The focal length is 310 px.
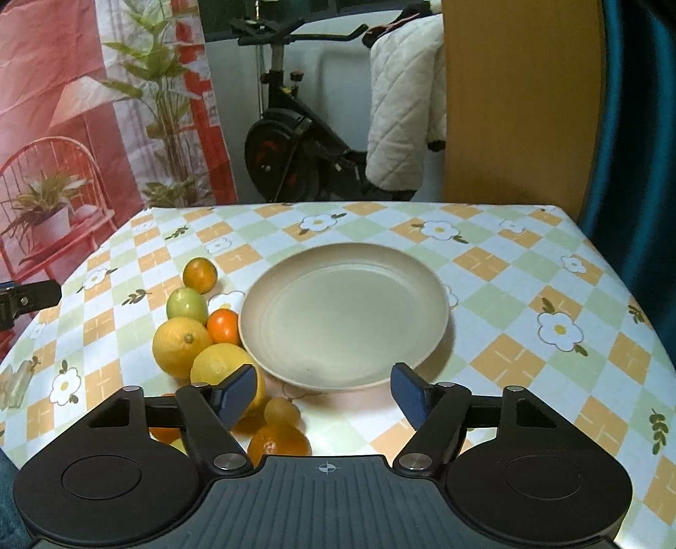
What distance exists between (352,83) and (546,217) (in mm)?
1114

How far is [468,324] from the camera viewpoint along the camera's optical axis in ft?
0.937

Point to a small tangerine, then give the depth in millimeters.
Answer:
[224,326], 283 millimeters

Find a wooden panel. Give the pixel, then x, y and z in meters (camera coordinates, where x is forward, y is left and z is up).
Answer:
(520, 101), at (0.409, -0.352, 0.351)

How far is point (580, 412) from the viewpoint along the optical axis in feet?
0.618

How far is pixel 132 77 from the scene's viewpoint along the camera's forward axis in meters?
0.689

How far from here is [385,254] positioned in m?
0.349

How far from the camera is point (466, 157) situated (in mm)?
554

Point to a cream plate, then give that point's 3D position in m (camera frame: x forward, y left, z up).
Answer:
(344, 313), at (0.314, -0.019, -0.017)

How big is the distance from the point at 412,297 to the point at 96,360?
14.53 inches

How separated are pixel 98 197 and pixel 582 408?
120.3 cm

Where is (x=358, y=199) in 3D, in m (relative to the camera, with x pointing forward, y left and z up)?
(1.152, -0.122, 0.363)

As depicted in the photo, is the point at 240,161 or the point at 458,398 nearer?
the point at 458,398

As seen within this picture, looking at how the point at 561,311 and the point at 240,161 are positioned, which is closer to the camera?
the point at 561,311

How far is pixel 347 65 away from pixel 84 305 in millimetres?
1340

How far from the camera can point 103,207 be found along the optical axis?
32.32 inches

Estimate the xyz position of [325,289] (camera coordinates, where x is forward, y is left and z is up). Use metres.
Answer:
(0.340, 0.000, 0.007)

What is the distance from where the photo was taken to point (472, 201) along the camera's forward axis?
604 mm

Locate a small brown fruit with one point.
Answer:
[282, 413]

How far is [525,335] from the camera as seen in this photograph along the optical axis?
262mm

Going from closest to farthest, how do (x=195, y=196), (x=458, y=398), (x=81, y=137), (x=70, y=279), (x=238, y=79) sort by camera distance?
(x=458, y=398)
(x=70, y=279)
(x=81, y=137)
(x=195, y=196)
(x=238, y=79)

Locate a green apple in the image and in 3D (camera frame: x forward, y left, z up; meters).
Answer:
(187,303), at (0.298, 0.139, -0.007)
